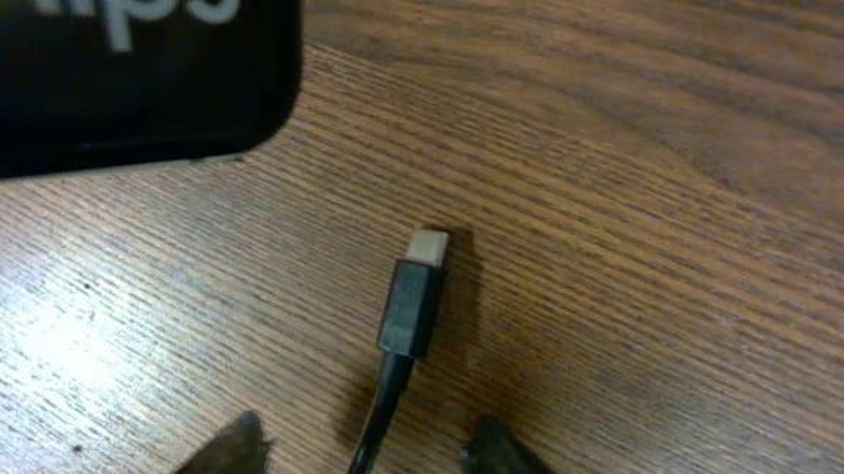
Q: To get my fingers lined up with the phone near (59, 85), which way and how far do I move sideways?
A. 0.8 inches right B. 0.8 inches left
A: B
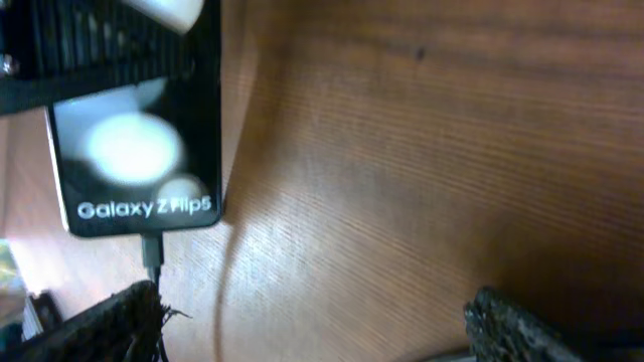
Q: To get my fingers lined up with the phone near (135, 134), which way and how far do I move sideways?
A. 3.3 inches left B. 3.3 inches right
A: A
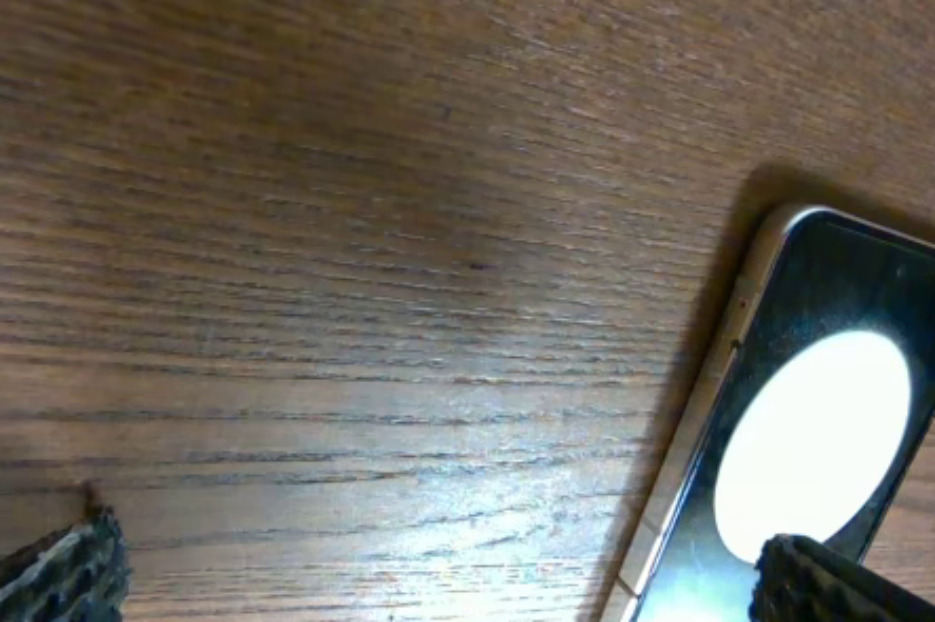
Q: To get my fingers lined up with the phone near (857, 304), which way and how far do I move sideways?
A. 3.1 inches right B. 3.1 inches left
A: A
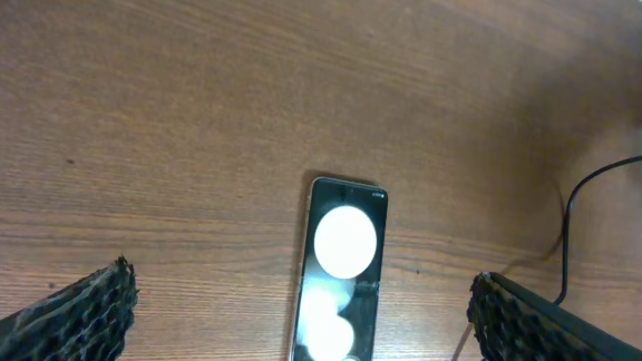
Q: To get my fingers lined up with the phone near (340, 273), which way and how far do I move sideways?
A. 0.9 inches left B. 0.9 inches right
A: B
